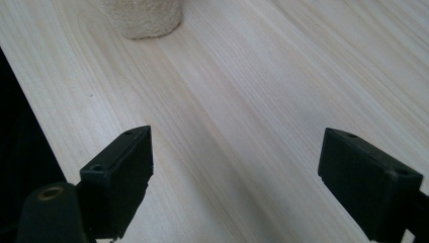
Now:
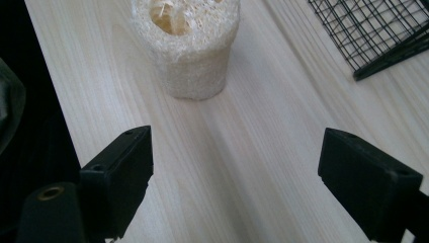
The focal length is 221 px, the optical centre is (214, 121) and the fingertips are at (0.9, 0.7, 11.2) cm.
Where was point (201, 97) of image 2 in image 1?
[158, 32]
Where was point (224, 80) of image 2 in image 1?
[178, 9]
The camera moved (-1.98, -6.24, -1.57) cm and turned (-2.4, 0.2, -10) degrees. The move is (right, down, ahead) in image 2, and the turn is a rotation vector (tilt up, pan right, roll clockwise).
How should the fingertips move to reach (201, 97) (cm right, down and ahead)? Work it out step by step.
Same point in image 1: (158, 32)
Lens distortion: small
With the camera's turn undone = (158, 32) rotated by (2.4, -0.2, 10) degrees = (174, 12)
Shift in y = 12 - 97 = -85 px
Pixels from centre = 12 - 121 = -109 px
Depth = (focal length × move down - pixels from centre × move ahead) / shift = (221 × (-6.24) - (-109) × (-1.57)) / (-85) = (-1379.04 - 171.13) / (-85) = -1550.17 / (-85) = 18.2 cm
Right of the camera = (x - centre x) × depth / focal length = (201 - 214) × 18.2 / 221 = -1.1 cm
Down from the camera = (y - centre y) × depth / focal length = (97 - 121) × 18.2 / 221 = -2.0 cm
From the fingertips = (right, down, depth) - fingertips = (-1.1, -2.0, 18.2) - (0.9, 0.7, 11.2) = (-2.0, -2.7, 7.0) cm
Between the fingers? no
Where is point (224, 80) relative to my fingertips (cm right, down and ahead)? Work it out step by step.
Same point in image 1: (178, 9)
Lens distortion: small
With the camera's turn undone = (178, 9) rotated by (2.4, -0.2, 10) degrees = (198, -8)
Shift in y = -8 - 80 = -88 px
Pixels from centre = -8 - 121 = -129 px
Depth = (focal length × move down - pixels from centre × move ahead) / shift = (221 × (-6.24) - (-129) × (-1.57)) / (-88) = (-1379.04 - 202.53) / (-88) = -1581.57 / (-88) = 18.0 cm
Right of the camera = (x - centre x) × depth / focal length = (224 - 214) × 18.0 / 221 = 0.8 cm
Down from the camera = (y - centre y) × depth / focal length = (80 - 121) × 18.0 / 221 = -3.3 cm
From the fingertips = (right, down, depth) - fingertips = (0.8, -3.3, 18.0) - (0.9, 0.7, 11.2) = (-0.1, -4.0, 6.8) cm
Between the fingers? no
